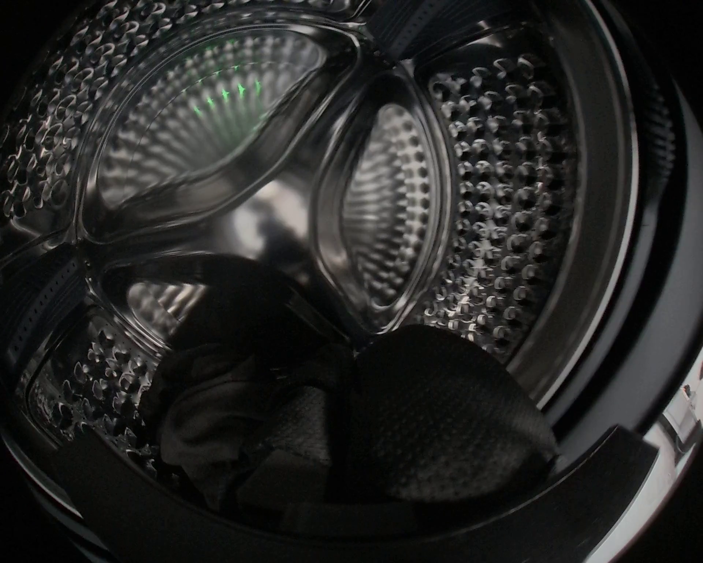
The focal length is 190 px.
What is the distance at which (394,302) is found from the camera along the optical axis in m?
0.318

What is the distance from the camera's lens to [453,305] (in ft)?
0.831

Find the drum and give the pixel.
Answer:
(475, 183)

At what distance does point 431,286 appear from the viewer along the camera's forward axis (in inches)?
11.65
